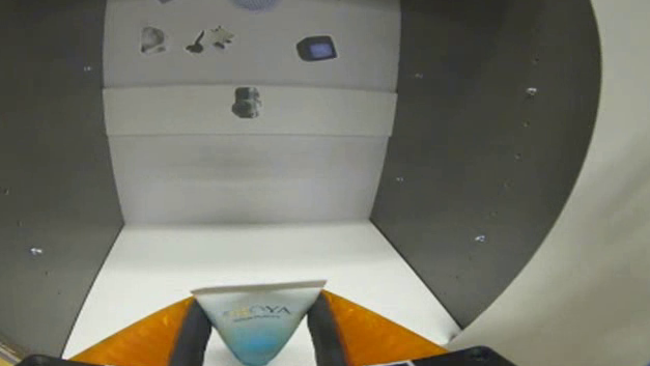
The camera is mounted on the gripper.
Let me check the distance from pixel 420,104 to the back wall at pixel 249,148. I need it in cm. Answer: 22.1
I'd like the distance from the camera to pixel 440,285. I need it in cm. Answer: 35.4
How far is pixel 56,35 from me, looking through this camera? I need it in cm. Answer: 21.6
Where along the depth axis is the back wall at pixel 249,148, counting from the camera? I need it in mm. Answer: 435
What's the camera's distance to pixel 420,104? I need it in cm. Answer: 39.5
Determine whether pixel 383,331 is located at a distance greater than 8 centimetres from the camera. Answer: Yes
